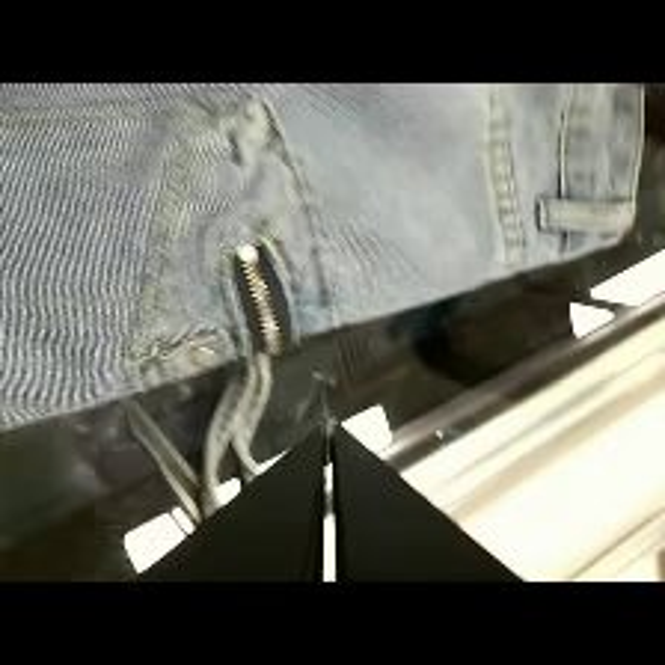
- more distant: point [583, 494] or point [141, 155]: point [583, 494]
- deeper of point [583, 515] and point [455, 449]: point [583, 515]
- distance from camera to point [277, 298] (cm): 32.9
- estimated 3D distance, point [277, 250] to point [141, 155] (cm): 7.3
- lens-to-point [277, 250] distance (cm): 32.5
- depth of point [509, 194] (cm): 38.4
